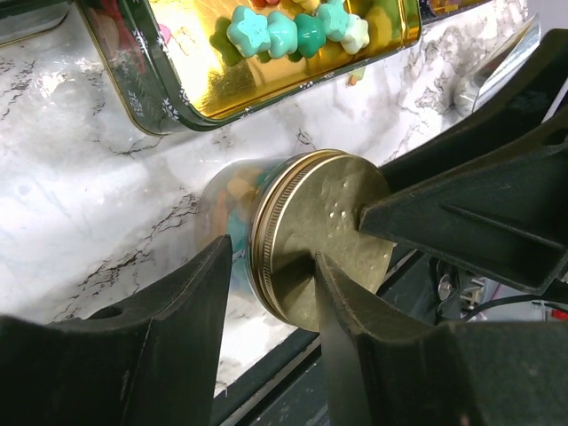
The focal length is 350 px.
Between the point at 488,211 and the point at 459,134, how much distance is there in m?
0.05

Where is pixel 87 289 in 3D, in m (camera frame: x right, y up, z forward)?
(-0.088, -0.032, 0.153)

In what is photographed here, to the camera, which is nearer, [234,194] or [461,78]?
[234,194]

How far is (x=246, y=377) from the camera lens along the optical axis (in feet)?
0.74

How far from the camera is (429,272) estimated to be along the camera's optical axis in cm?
37.0

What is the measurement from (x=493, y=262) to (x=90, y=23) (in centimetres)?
20.0

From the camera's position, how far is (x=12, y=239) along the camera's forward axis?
0.438 ft

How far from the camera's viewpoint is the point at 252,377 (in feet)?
0.75

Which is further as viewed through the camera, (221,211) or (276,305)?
(221,211)

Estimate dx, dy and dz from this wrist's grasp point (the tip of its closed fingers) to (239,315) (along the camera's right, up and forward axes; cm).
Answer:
(-2.2, -4.1, 6.1)

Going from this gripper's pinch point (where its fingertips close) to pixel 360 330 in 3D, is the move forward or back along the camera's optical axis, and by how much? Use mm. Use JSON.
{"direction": "back", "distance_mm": 81}

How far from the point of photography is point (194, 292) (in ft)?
0.31

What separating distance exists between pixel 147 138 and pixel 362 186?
0.10m

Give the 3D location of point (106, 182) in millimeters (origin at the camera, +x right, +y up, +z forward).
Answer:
(-80, 16, 153)

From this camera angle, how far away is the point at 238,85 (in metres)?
0.19

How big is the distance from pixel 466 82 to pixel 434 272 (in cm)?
19.7

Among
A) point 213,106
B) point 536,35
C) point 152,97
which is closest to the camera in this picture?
point 152,97

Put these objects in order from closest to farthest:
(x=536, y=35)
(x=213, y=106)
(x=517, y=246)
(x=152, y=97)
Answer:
(x=152, y=97) < (x=517, y=246) < (x=213, y=106) < (x=536, y=35)

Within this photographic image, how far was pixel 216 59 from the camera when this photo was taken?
0.18m

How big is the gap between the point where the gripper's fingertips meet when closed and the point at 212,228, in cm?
4.0

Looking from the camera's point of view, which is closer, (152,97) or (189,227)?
(152,97)

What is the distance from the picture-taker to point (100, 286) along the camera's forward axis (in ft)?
0.51

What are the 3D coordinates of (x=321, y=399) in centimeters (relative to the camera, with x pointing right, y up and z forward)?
(2.8, -14.5, 27.4)

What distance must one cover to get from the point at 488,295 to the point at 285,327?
0.40 meters

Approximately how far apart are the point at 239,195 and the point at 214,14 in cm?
9.6

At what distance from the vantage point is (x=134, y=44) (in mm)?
120

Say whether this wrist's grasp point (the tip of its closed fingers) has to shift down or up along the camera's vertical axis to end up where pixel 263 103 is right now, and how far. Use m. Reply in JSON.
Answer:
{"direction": "up", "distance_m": 0.064}
